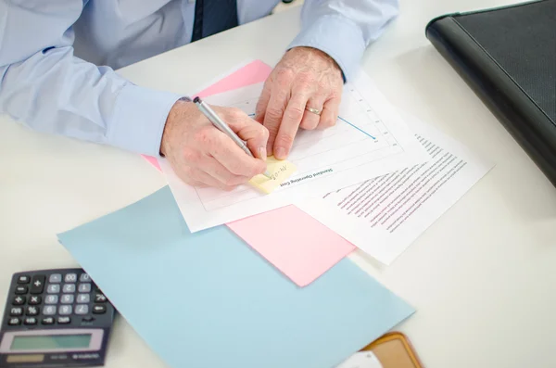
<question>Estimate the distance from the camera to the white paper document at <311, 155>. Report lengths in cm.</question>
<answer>82.6</answer>
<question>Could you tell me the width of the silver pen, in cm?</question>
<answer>1.0</answer>
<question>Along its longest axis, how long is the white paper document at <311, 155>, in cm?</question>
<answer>29.3</answer>
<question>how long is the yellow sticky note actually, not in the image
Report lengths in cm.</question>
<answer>5.0</answer>
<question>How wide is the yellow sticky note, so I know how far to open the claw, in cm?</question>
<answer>3.4</answer>
